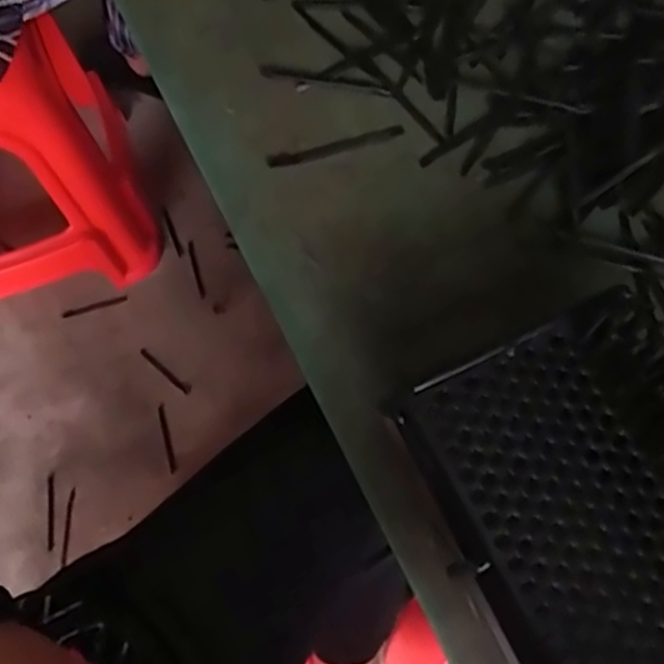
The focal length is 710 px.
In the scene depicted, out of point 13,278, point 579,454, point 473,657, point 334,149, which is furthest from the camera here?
point 13,278

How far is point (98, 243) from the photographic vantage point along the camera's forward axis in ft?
3.40

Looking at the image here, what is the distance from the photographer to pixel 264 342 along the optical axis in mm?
1107

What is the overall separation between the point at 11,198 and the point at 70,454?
0.46m

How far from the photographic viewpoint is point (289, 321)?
0.47m

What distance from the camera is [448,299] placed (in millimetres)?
483

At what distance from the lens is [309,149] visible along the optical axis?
21.07 inches

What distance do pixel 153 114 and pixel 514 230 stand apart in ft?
2.70

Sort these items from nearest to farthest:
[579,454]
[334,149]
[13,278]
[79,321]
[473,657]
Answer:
1. [473,657]
2. [579,454]
3. [334,149]
4. [13,278]
5. [79,321]

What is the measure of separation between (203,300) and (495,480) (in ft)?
2.48

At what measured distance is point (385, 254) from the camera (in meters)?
0.49

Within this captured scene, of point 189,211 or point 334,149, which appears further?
point 189,211

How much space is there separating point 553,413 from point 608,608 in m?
0.12

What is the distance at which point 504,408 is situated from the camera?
1.513 feet

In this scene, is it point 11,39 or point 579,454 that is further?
point 11,39

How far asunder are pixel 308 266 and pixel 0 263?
0.66 meters

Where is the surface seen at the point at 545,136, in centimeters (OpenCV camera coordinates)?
(15.9, -14.5, 52.9)

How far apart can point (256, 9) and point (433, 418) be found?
1.219ft

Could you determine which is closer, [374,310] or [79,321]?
[374,310]

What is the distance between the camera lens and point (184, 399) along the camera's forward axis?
42.52 inches

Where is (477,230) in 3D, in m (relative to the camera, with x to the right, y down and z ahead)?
(0.103, -0.072, 0.505)

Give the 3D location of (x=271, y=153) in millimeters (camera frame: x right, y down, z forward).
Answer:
(-45, -134, 532)

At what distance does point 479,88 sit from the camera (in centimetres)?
55.1
